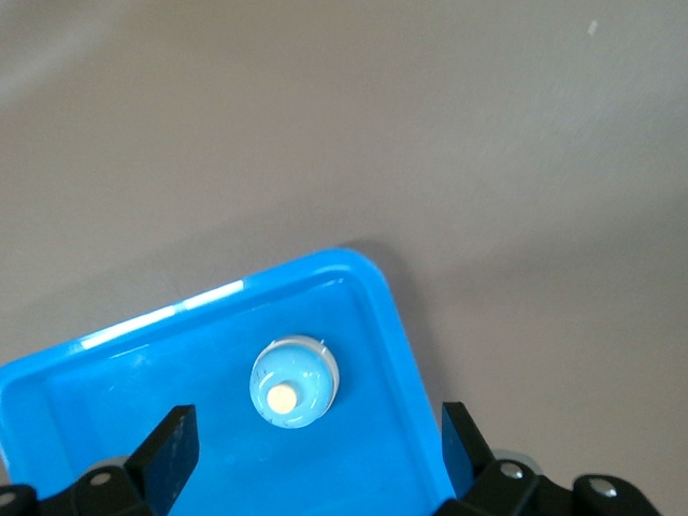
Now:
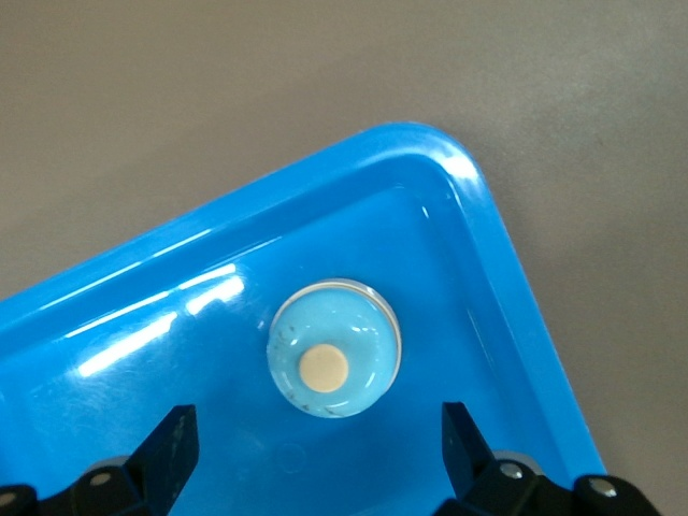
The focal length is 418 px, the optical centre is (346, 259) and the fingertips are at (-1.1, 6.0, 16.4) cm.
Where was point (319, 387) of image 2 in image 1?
[279, 409]
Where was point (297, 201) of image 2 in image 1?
[271, 291]
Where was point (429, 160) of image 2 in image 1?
[355, 275]
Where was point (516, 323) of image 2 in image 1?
[403, 378]
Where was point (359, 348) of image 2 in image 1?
[306, 385]
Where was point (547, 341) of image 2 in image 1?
[422, 390]
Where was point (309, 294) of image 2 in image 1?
[277, 348]
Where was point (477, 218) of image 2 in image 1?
[382, 312]
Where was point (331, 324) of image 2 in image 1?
[289, 370]
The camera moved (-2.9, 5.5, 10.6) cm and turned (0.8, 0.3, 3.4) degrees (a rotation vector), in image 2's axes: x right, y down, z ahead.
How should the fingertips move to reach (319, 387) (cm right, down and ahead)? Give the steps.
In image 1: (279, 409)
Lens distortion: small
Without the rotation = (279, 409) rotated by (-0.8, -0.3, -3.4) degrees = (286, 420)
Parallax in x = 286 - 319 = -33 px
Pixels from centre = 286 - 346 = -60 px
Depth = (focal length * move right - pixels from centre * move ahead) / parallax = (418 * (-2.9) - (-60) * 10.6) / (-33) = (-1212.2 - (-636)) / (-33) = -576.2 / (-33) = 17.5 cm
Right of the camera = (x - centre x) * depth / focal length = (319 - 346) * 17.5 / 418 = -1.1 cm
Down from the camera = (y - centre y) * depth / focal length = (387 - 259) * 17.5 / 418 = 5.4 cm
From the fingertips = (right, down, depth) - fingertips = (-1.1, 5.4, 17.5) - (-1.1, 6.0, 16.4) = (0.0, -0.6, 1.1) cm
Between the fingers? maybe
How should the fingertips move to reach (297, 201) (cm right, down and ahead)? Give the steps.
In image 1: (271, 291)
Lens distortion: small
Without the rotation = (271, 291) rotated by (-0.8, -0.3, -3.4) degrees = (271, 301)
Parallax in y = 301 - 201 = 100 px
Pixels from centre = 301 - 259 = 42 px
Depth = (focal length * move down - pixels from centre * move ahead) / parallax = (418 * 5.5 - 42 * 10.6) / 100 = (2299 - 445.2) / 100 = 1853.8 / 100 = 18.5 cm
Right of the camera = (x - centre x) * depth / focal length = (297 - 346) * 18.5 / 418 = -2.2 cm
Down from the camera = (y - centre y) * depth / focal length = (201 - 259) * 18.5 / 418 = -2.6 cm
From the fingertips = (right, down, depth) - fingertips = (-2.2, -2.6, 18.5) - (-1.1, 6.0, 16.4) = (-1.1, -8.6, 2.1) cm
Between the fingers? no
